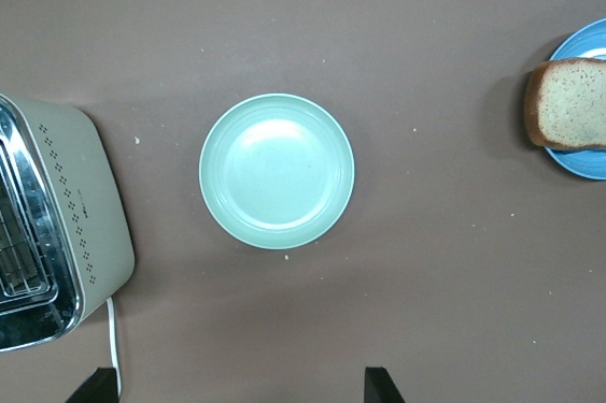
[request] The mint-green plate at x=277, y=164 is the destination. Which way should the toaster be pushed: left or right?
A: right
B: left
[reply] A: right
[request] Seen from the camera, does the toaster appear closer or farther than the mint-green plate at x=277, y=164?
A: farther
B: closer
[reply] B: closer
